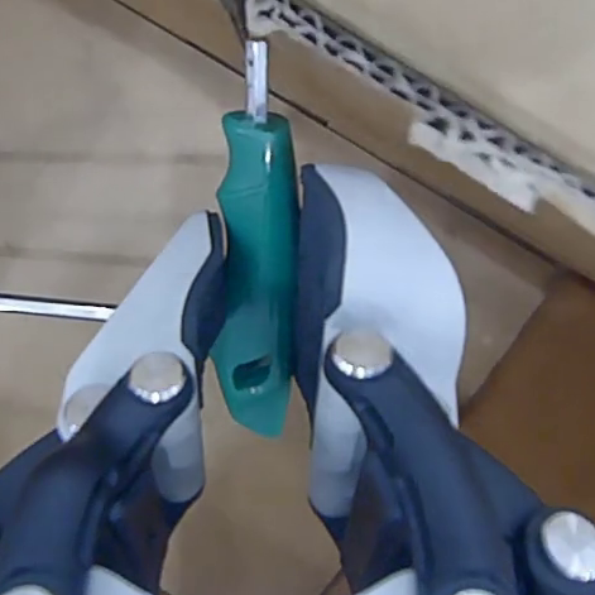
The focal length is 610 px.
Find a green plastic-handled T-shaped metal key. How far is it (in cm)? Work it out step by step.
Pixel: (258, 259)
Endpoints: (219, 206), (297, 208)
Size in pixels = sqrt((297 - 219)^2 + (208 - 206)^2) = 78 px
Actual size: about 1.6 cm
Distance from the camera = focal length * actual size / size in pixels = 610 * 1.6 / 78 = 12.5 cm
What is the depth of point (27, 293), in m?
0.253
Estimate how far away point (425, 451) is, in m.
0.077
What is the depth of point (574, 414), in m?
0.198
